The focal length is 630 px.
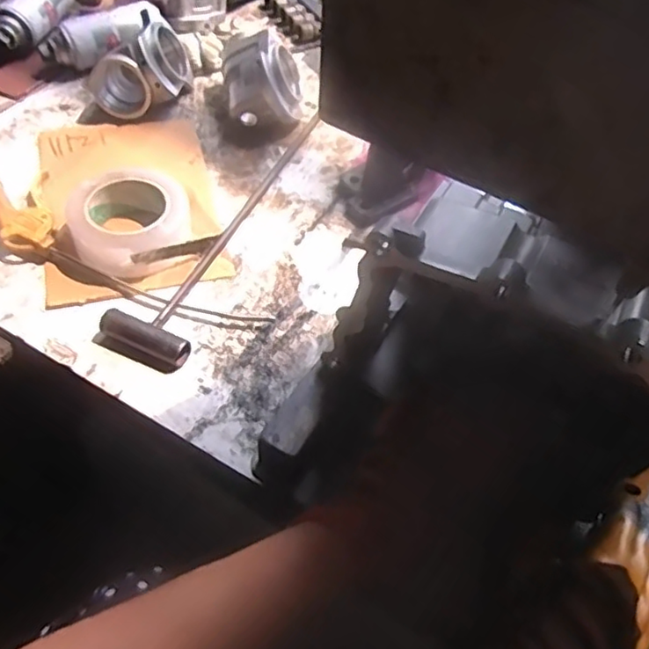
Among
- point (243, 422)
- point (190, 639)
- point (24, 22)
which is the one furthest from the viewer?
point (24, 22)

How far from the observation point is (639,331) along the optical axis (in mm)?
348

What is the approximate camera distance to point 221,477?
101.5 centimetres

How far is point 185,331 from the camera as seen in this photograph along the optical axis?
61.0 centimetres

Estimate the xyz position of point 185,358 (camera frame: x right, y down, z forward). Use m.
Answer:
(-0.129, 0.031, 0.585)

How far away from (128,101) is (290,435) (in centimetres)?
57.0

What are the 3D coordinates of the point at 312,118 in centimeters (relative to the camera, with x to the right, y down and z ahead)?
(-1.5, -26.4, 80.7)

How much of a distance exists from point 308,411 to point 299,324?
159mm

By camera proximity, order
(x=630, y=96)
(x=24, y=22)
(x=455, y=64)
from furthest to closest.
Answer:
(x=24, y=22) → (x=455, y=64) → (x=630, y=96)

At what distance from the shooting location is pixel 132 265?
0.619m

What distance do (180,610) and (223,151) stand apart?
22.72 inches

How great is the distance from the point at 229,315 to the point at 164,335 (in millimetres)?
75

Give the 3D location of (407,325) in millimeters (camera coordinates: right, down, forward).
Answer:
(68, 1, 517)

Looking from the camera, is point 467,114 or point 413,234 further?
point 413,234

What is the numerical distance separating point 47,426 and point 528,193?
83.4 cm

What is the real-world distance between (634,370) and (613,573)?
0.145 metres

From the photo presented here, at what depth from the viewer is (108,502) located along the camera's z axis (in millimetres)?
925

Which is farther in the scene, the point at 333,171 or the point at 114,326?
the point at 333,171

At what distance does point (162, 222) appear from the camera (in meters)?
0.628

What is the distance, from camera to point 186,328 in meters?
0.612

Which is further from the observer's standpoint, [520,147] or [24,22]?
[24,22]

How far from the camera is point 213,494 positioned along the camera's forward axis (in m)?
0.994

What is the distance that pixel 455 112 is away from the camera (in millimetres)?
233
